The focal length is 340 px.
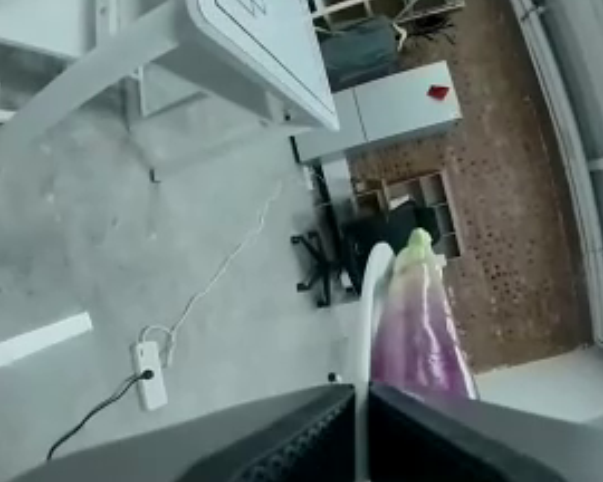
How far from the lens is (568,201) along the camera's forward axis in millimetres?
2772

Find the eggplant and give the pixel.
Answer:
(420, 338)

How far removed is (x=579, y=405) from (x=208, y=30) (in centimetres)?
342.2

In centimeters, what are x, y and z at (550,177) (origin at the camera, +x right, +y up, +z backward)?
(250.8, 63.6, -280.8)

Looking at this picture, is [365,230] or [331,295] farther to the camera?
[331,295]

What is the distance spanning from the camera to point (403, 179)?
10.488 feet

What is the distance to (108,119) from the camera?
1170 millimetres

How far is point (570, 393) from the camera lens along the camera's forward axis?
2.290m

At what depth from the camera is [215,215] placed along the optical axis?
5.648 feet

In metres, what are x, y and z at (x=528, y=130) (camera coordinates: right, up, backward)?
(2.273, 1.123, -2.824)

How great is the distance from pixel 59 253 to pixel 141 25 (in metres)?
0.749

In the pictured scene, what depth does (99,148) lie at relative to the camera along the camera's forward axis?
44.07 inches

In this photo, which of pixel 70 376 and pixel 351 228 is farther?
pixel 351 228

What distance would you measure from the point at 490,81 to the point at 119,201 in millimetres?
3426

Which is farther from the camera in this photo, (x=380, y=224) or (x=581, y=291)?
(x=581, y=291)

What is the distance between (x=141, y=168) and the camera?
1301mm

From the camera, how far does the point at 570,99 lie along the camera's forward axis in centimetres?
264.7

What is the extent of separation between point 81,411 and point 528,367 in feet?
12.263
